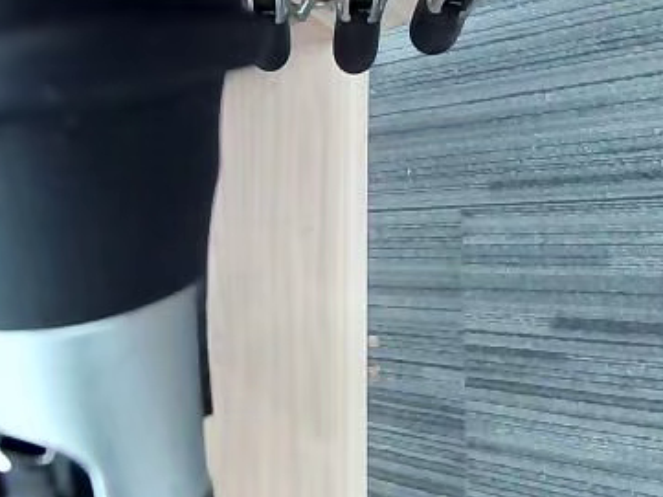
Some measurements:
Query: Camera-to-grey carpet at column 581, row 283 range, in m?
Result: Roughly 0.571 meters from the viewpoint.
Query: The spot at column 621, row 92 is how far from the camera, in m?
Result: The spot at column 621, row 92 sits about 0.551 meters away.
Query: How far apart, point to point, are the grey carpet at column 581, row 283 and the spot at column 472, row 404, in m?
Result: That's roughly 0.167 meters.
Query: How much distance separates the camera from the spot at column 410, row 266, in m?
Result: About 0.654 meters.
